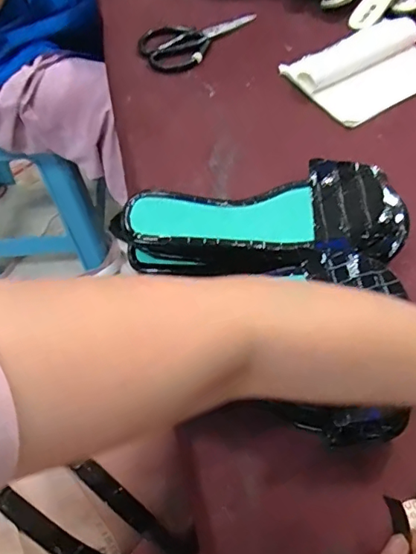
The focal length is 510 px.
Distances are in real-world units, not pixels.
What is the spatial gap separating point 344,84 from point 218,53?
199 millimetres

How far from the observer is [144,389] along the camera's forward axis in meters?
0.199

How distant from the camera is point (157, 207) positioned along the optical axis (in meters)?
0.475

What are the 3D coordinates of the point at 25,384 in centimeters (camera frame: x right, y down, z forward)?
(-6.1, 3.6, 16.8)

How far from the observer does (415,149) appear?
69.8 centimetres

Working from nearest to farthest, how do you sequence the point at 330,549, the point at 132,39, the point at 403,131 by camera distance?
the point at 330,549
the point at 403,131
the point at 132,39

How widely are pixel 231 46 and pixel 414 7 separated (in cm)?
30.5

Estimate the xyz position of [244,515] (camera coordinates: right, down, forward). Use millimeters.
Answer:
(33, 215, 439)

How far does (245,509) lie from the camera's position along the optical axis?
0.442 m

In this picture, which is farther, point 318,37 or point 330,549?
point 318,37

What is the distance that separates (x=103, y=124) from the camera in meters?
0.996

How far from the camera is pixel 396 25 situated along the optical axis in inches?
31.26

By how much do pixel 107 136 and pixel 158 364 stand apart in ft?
2.942

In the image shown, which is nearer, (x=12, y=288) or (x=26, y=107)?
(x=12, y=288)

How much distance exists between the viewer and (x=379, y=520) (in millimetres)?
428

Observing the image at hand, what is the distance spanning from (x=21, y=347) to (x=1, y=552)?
0.381 metres

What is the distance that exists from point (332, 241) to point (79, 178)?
866 millimetres

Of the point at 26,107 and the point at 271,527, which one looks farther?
the point at 26,107

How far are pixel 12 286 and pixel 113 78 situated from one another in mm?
715

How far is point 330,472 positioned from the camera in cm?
45.3

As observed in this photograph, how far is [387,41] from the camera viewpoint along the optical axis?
785 mm

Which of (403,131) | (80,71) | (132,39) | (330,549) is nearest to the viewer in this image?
(330,549)

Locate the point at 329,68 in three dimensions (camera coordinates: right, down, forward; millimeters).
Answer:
(173, -296, 764)
